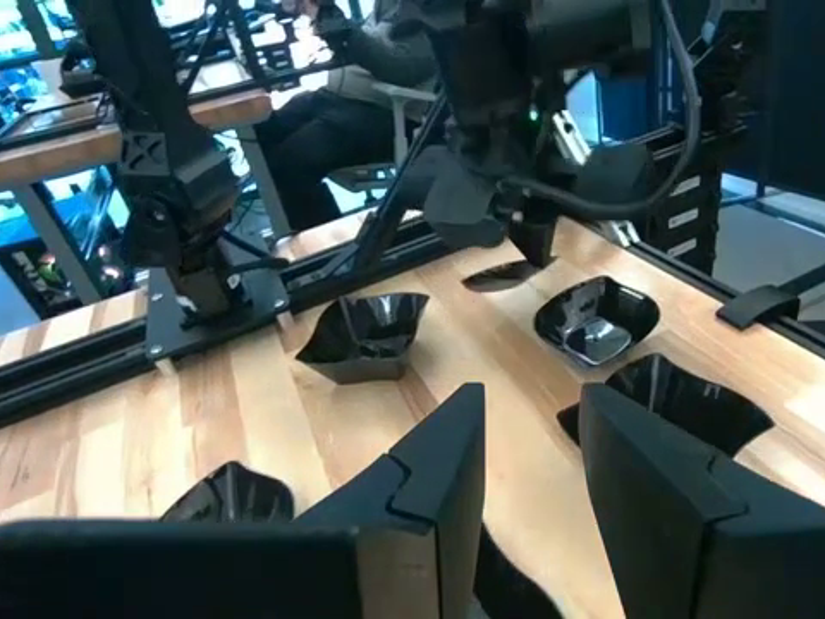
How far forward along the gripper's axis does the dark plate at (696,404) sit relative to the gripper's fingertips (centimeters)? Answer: 19.6 cm.
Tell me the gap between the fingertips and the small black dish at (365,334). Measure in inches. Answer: 14.8 in.
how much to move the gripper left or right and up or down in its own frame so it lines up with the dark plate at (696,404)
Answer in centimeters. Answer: Right by 11.5 cm, down by 10.8 cm.
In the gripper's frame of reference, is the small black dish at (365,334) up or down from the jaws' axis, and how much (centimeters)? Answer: Down by 12.0 cm.
